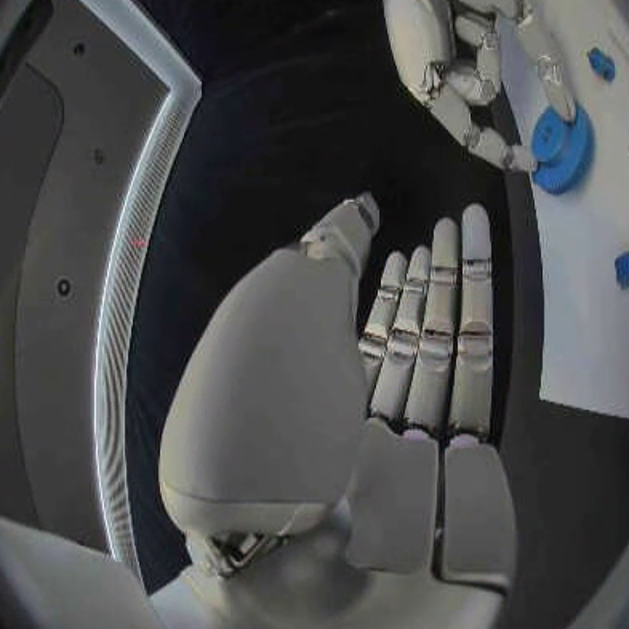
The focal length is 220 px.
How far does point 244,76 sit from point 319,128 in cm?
90.1

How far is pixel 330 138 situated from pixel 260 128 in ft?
1.296

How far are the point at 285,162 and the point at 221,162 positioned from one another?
411mm

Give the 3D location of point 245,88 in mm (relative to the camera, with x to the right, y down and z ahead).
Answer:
(-422, -1050, 959)

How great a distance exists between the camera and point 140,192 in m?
1.036

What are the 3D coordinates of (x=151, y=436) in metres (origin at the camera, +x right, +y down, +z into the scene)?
(-0.779, 0.482, 0.818)

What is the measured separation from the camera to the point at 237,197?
78.5 cm

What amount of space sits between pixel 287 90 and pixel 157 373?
1223 mm

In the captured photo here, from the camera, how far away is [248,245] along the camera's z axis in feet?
2.353

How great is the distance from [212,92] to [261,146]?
1007 millimetres

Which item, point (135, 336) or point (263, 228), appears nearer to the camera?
point (263, 228)

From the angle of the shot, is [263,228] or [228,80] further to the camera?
[228,80]

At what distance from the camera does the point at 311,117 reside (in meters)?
0.699

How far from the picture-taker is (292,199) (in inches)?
26.53

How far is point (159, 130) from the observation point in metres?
1.087

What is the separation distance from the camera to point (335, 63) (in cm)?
70.7

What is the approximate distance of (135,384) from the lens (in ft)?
3.037

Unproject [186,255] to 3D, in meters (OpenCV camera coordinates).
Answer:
(-0.583, -0.204, 0.871)

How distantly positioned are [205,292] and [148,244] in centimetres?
72.1

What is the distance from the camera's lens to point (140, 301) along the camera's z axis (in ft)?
3.329
